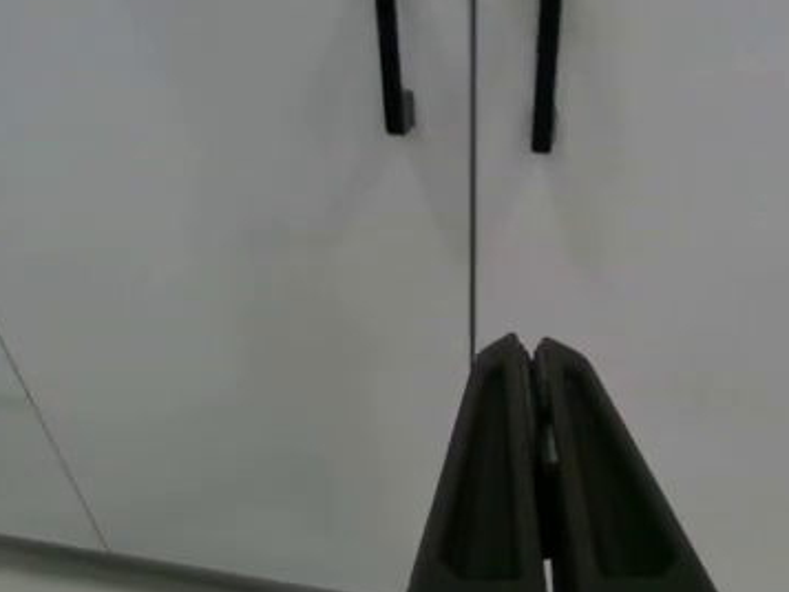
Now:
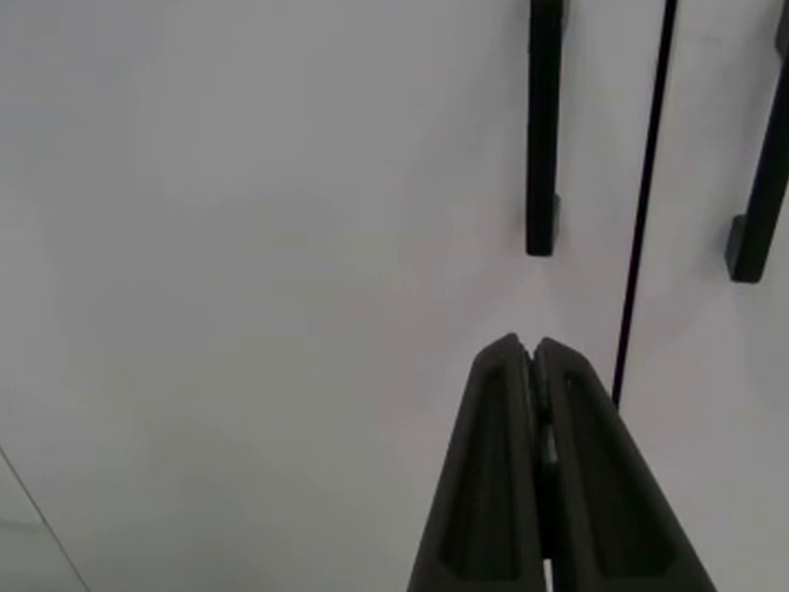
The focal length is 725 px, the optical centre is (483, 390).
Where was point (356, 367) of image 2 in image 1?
[278, 244]
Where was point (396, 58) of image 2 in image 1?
out of view
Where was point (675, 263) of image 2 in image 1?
[498, 148]
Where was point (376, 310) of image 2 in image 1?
[290, 193]
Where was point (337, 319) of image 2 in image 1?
[261, 201]
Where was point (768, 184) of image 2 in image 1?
[538, 76]
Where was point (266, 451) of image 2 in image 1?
[210, 322]
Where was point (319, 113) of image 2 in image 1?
[240, 31]
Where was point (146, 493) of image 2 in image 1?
[114, 366]
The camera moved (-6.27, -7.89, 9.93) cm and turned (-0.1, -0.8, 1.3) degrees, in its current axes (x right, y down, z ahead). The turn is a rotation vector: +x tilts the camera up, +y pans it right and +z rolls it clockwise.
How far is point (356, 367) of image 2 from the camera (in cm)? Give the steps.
In image 1: (278, 244)
Lens distortion: small
Corrected for the turn = (278, 244) rotated by (0.1, 0.8, -1.3) degrees = (286, 248)
Shift in y = 248 - 367 = -119 px
Pixels from centre = 248 - 390 = -142 px
Depth = (focal length * move down - pixels from centre * move ahead) / shift = (725 * (-7.89) - (-142) * 9.93) / (-119) = (-5720.25 - (-1410.06)) / (-119) = -4310.19 / (-119) = 36.2 cm
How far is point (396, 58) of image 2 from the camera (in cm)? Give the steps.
In image 1: out of view, so can't triangulate
Estimated depth ~ 25.1 cm
